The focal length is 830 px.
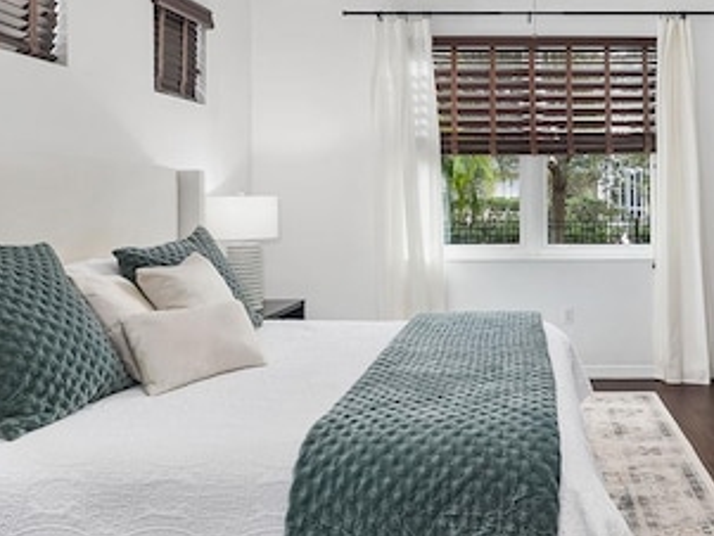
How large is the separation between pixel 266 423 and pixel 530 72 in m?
3.63

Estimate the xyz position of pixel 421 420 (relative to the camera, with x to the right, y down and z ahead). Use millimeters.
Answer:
(146, 331, 1856)

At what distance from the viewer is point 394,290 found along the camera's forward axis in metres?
5.06

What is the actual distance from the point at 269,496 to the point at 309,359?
1031mm

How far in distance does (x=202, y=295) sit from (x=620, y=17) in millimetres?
3367

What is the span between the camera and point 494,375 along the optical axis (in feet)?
7.50

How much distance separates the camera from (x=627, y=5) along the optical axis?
15.9 ft

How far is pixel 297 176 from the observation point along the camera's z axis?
5275mm

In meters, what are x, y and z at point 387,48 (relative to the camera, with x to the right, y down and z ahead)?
(0.19, -1.34, 5.02)

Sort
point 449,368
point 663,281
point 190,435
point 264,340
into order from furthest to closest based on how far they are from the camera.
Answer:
point 663,281 → point 264,340 → point 449,368 → point 190,435

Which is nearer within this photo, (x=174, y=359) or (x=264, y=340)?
(x=174, y=359)

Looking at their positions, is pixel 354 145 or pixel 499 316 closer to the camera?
pixel 499 316

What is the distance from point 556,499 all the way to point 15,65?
93.4 inches

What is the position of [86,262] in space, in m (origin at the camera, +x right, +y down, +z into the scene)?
(-0.93, -0.03, 3.13)

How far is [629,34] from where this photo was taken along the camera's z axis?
4885 millimetres

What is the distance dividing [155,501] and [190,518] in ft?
0.27

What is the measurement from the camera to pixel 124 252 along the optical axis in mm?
3003

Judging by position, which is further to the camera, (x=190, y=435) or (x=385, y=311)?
(x=385, y=311)

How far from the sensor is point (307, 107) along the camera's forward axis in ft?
17.1

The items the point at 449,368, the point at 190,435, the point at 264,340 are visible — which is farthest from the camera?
the point at 264,340

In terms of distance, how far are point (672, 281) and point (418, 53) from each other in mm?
2084

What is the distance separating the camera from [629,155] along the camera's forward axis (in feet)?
16.5

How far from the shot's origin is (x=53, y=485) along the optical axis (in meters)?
1.85
